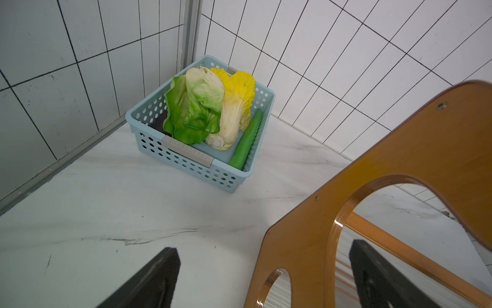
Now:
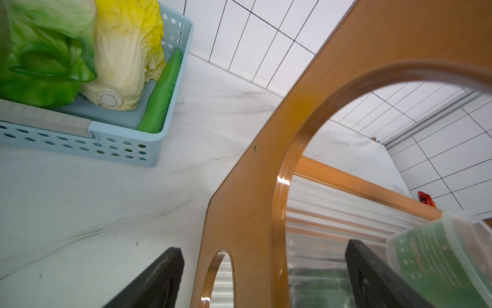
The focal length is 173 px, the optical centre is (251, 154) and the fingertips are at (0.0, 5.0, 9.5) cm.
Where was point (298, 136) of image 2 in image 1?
[351, 198]
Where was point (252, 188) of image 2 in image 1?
[311, 225]
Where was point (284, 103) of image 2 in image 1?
[343, 172]
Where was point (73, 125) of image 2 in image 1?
[205, 159]
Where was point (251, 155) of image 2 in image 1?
[312, 202]
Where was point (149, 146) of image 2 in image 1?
[237, 179]
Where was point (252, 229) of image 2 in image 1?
[308, 253]
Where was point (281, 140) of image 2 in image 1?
[338, 198]
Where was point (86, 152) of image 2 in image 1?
[199, 175]
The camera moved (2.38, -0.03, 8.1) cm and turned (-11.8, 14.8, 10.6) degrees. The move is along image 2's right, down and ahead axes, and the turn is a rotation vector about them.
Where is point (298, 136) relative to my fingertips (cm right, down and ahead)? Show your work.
Same point in image 1: (351, 198)
Lens distortion: small, but non-square pixels can throw off triangulation
Depth ≈ 9.9 cm
Right of the camera = (x - centre x) * depth / focal length = (298 - 251) * 9.9 / 173 = 2.7 cm
Down from the camera = (y - centre y) * depth / focal length = (136 - 154) * 9.9 / 173 = -1.0 cm
Offset = (right, down, depth) - fingertips = (2.7, -1.0, 9.9) - (0.0, 5.0, 9.5) = (2.7, -6.0, 0.4) cm
Is that point where the fingertips would close? no
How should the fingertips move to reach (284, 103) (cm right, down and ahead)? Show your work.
Same point in image 1: (343, 172)
Lens distortion: small, but non-square pixels can throw off triangulation
Depth ≈ 12.3 cm
Right of the camera ≈ 2.3 cm
Down from the camera ≈ -3.4 cm
Offset = (right, down, depth) - fingertips = (2.3, -3.4, 12.3) - (0.0, 5.0, 9.5) = (2.3, -8.4, 2.8) cm
Is that point where the fingertips would close? no
